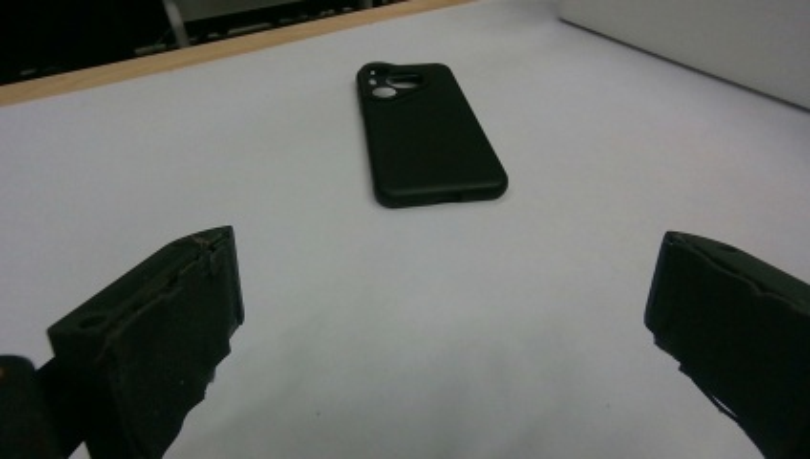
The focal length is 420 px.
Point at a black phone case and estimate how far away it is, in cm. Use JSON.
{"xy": [436, 167], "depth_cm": 24.4}
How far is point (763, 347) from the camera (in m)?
0.064
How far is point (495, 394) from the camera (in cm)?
16.0
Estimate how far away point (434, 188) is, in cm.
23.1
